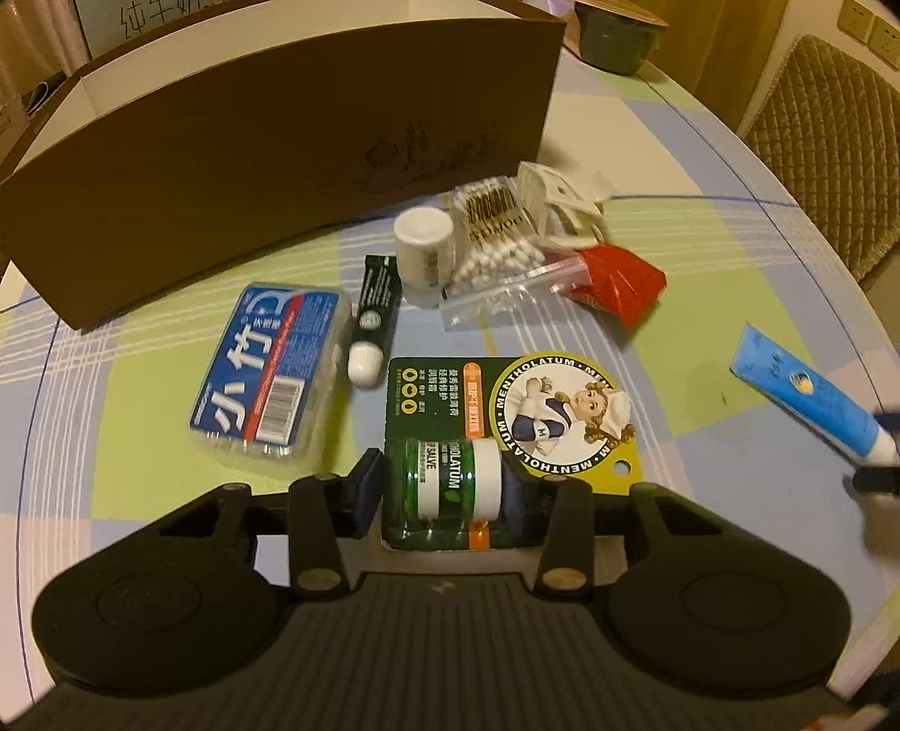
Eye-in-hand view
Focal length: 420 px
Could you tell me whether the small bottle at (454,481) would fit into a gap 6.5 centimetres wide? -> yes
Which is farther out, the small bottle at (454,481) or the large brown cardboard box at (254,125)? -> large brown cardboard box
